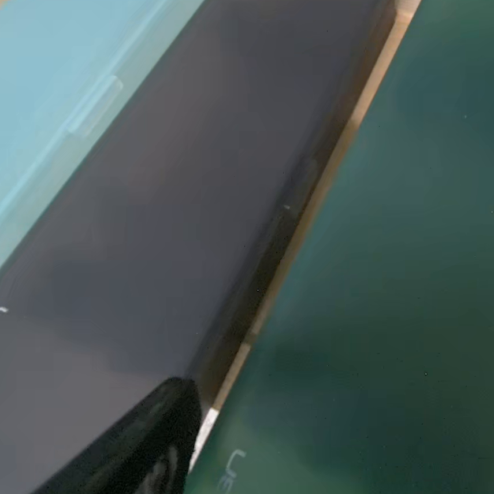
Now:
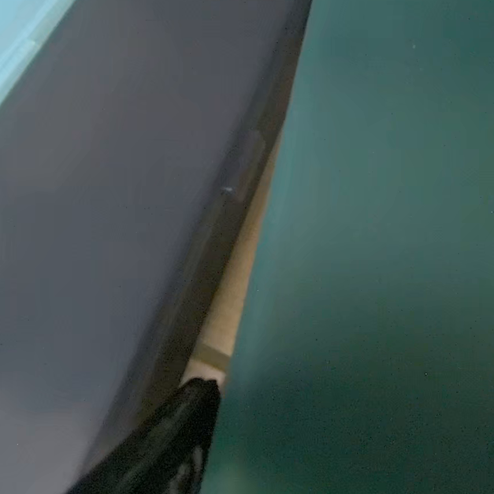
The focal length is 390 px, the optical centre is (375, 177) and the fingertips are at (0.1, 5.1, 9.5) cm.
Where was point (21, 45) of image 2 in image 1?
[104, 79]
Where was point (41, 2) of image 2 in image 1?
[118, 47]
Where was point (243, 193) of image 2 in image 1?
[297, 212]
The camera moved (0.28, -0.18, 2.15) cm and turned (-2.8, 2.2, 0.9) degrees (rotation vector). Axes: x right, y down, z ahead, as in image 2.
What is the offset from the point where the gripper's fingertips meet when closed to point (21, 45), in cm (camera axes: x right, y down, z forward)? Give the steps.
Same point in image 1: (104, 79)
Lens distortion: small
With the camera's turn undone = (104, 79) rotated by (2.8, -2.2, -0.9) degrees = (75, 60)
Shift in x = 75 - 21 = 54 px
Pixels from centre = 75 - 375 = -300 px
Depth = (focal length * move right - pixels from centre * move ahead) / shift = (390 * 0.28 - (-300) * 2.15) / 54 = (109.2 - (-645)) / 54 = 754.2 / 54 = 14.0 cm
Right of the camera: about -12.8 cm
Down from the camera: about -4.4 cm
Offset = (right, down, depth) - fingertips = (-12.8, -4.4, 14.0) - (0.1, 5.1, 9.5) = (-12.9, -9.5, 4.5) cm
Between the fingers? no
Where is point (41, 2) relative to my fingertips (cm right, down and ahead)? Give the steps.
Same point in image 1: (118, 47)
Lens distortion: small
With the camera's turn undone = (118, 47) rotated by (2.8, -2.2, -0.9) degrees = (89, 26)
Shift in x = 89 - 41 = 48 px
Pixels from centre = 89 - 375 = -286 px
Depth = (focal length * move right - pixels from centre * move ahead) / shift = (390 * 0.28 - (-286) * 2.15) / 48 = (109.2 - (-614.9)) / 48 = 724.1 / 48 = 15.1 cm
Right of the camera: about -13.0 cm
Down from the camera: about -6.4 cm
Offset = (right, down, depth) - fingertips = (-13.0, -6.4, 15.1) - (0.1, 5.1, 9.5) = (-13.1, -11.5, 5.6) cm
Between the fingers? no
